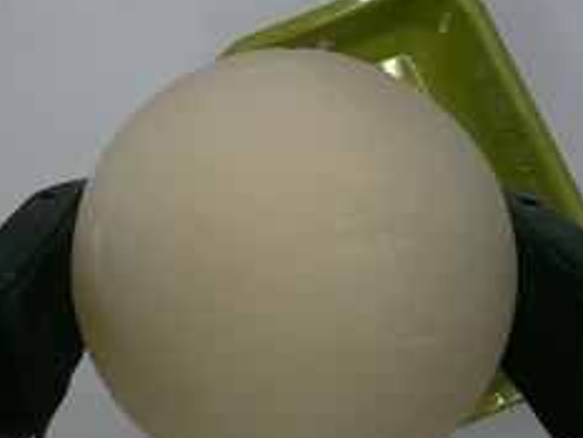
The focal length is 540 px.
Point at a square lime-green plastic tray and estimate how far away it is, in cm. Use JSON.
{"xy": [411, 26], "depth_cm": 18.4}
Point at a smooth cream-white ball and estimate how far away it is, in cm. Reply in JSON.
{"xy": [296, 254], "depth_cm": 6.7}
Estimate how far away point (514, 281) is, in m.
0.077
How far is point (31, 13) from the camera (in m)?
0.218
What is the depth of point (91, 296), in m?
0.073
